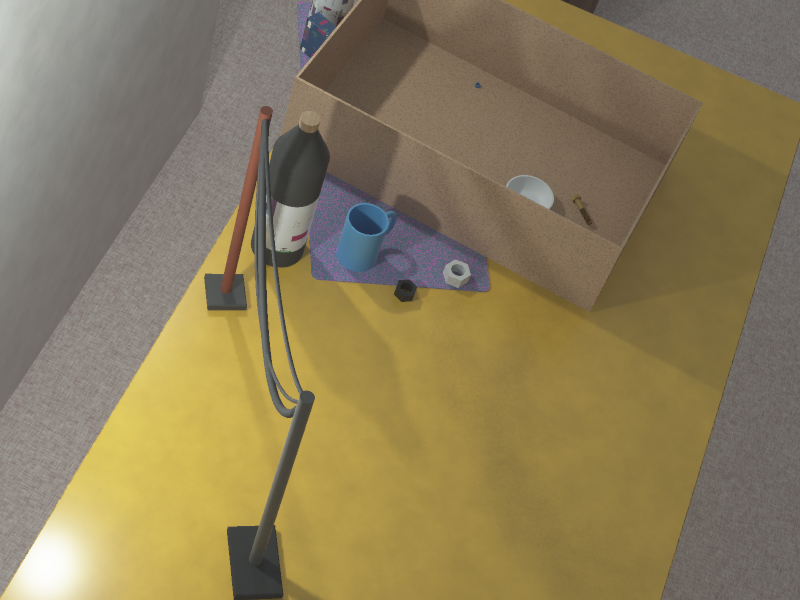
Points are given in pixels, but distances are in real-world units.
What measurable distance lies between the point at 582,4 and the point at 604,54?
1262 mm

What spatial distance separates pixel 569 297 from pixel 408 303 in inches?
10.93

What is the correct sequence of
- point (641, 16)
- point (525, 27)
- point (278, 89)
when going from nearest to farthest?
1. point (525, 27)
2. point (278, 89)
3. point (641, 16)

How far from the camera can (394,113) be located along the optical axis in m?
2.94

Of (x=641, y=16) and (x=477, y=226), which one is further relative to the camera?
(x=641, y=16)

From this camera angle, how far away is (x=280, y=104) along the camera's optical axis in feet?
12.82

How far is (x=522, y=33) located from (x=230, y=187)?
99.7 cm

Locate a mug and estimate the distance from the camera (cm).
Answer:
(363, 236), 264.4 cm

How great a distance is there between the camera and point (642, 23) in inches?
171.73

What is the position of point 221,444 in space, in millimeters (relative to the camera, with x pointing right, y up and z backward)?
(-265, -215, -2468)

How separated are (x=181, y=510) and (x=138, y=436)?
0.448 ft

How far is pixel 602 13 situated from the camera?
435.1 cm

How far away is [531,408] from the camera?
8.635ft

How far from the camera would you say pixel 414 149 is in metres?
2.70

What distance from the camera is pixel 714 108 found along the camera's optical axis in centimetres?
314.2

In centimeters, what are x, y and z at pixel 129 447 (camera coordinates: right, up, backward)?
(-39.6, -21.6, -243.1)

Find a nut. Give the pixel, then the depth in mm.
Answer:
(406,286), 2711 mm

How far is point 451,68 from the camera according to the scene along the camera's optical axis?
3.04 meters

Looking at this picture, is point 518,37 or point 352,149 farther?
point 518,37
